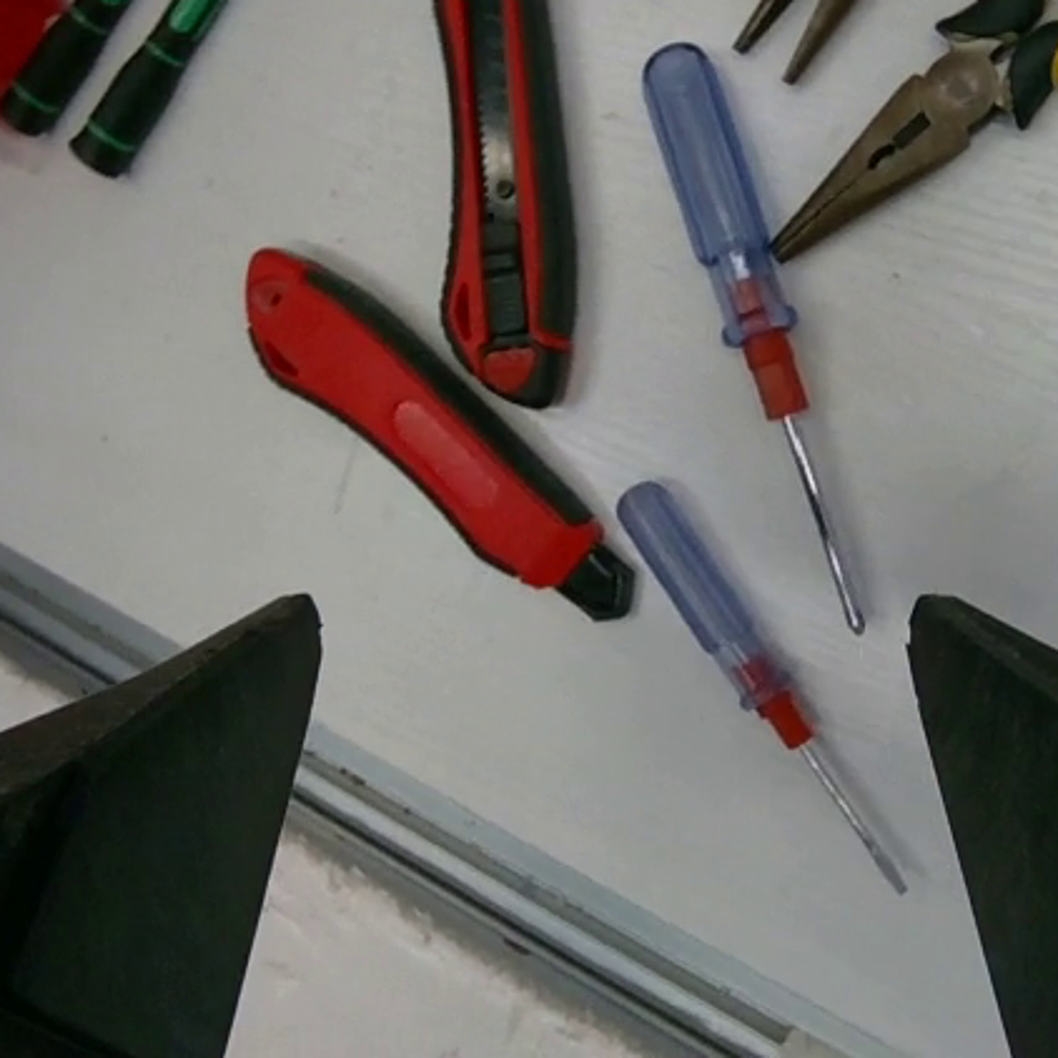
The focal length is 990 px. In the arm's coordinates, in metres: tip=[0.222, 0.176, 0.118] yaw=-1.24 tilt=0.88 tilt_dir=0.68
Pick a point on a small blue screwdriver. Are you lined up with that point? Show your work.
Small blue screwdriver: at (725, 615)
Going straight down, the gripper lands at: (799, 541)
Offset right in the picture ~ -0.019 m
Offset up in the picture ~ -0.020 m
Picture right, in the arm's axes = (cos(yaw), sin(yaw)) = (cos(-1.24), sin(-1.24)) = (0.325, -0.946)
Picture up, in the arm's axes = (-sin(yaw), cos(yaw)) = (0.946, 0.325)
Move = offset right * picture right + offset up * picture up = -0.019 * (0.325, -0.946) + (-0.020) * (0.946, 0.325) = (-0.025, 0.011) m
Target = tip + move = (0.222, 0.176) + (-0.025, 0.011) = (0.197, 0.187) m
Distance to move = sqrt((-0.025)**2 + 0.011**2) = 0.027 m
Lined up (within 0.02 m)? 0.027 >= 0.02, so no
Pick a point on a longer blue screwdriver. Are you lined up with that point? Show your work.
Longer blue screwdriver: at (740, 289)
Going straight down, the gripper lands at: (799, 541)
Offset right in the picture ~ -0.011 m
Offset up in the picture ~ 0.067 m
Picture right, in the arm's axes = (cos(yaw), sin(yaw)) = (cos(-1.24), sin(-1.24)) = (0.325, -0.946)
Picture up, in the arm's axes = (-sin(yaw), cos(yaw)) = (0.946, 0.325)
Move = offset right * picture right + offset up * picture up = -0.011 * (0.325, -0.946) + 0.067 * (0.946, 0.325) = (0.060, 0.032) m
Target = tip + move = (0.222, 0.176) + (0.060, 0.032) = (0.282, 0.208) m
Distance to move = sqrt(0.060**2 + 0.032**2) = 0.068 m
Lined up (within 0.02 m)? 0.068 >= 0.02, so no
